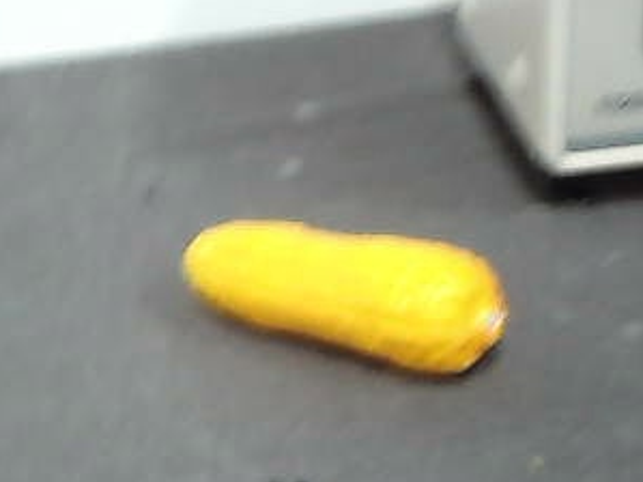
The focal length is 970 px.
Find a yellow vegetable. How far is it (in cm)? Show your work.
Position in the image: (420, 306)
Opposite edges: (331, 342), (358, 236)
Size in the image = sqrt((358 - 331)^2 + (342 - 236)^2) = 109 px
Physical size: about 4.1 cm
Distance = focal length * physical size / size in the image = 970 * 4.1 / 109 = 36.5 cm
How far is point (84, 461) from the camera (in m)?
0.339
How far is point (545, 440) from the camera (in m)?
0.320
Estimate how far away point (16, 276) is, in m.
0.460
